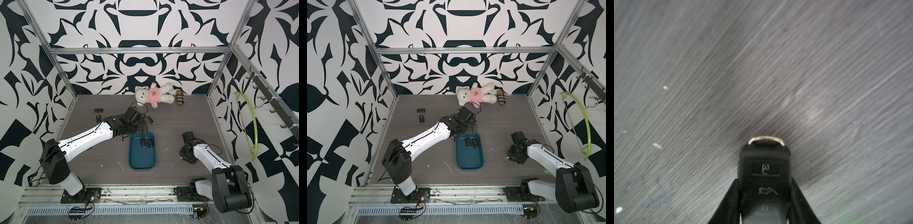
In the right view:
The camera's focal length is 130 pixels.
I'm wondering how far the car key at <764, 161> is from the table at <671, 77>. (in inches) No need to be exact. About 3 inches.
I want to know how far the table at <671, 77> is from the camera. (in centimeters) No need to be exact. About 8 centimeters.
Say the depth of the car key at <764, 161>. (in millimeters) About 77 millimeters.
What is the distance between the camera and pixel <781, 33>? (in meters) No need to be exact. About 0.07 meters.
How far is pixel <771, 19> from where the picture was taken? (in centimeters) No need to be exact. About 7 centimeters.
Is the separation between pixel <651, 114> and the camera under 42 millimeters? No.
